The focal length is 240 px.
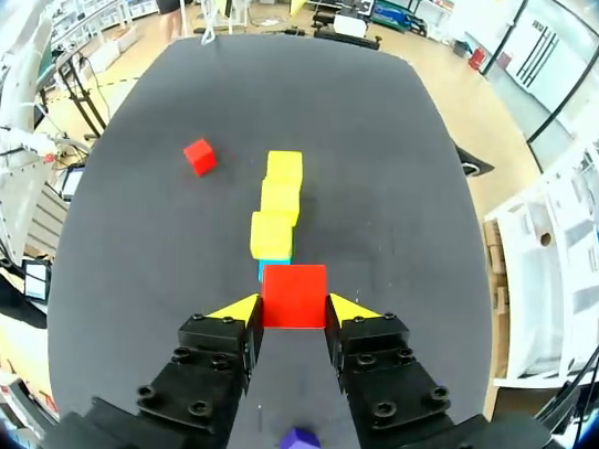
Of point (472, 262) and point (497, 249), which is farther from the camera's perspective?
point (497, 249)

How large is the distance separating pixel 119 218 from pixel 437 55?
12.289ft

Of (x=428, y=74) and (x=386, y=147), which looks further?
(x=428, y=74)

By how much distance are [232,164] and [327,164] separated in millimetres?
127

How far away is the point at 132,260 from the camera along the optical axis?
233 mm

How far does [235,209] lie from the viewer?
0.271 metres

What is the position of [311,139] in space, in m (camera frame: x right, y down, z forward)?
(0.016, -0.123, 0.322)

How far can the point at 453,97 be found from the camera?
5.836 feet

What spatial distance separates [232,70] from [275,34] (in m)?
0.215

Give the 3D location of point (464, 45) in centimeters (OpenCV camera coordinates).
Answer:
(281.8, -301.5, 230.4)

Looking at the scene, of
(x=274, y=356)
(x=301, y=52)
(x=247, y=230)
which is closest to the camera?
(x=274, y=356)

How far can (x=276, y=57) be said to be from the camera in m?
0.407

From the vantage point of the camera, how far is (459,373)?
0.686ft

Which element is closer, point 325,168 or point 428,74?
point 325,168

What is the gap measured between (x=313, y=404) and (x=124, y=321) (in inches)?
9.25

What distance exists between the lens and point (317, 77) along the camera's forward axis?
38.7cm

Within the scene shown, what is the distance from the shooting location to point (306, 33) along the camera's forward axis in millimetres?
1941

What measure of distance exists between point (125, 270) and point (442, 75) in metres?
3.135

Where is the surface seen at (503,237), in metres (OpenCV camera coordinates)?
(1.305, 0.105, 1.074)

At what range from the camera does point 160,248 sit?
24.4 cm

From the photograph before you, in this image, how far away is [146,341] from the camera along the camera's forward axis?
7.89 inches

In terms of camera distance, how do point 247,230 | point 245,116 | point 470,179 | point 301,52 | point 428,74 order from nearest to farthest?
point 247,230 → point 245,116 → point 301,52 → point 470,179 → point 428,74

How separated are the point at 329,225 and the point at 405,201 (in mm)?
116
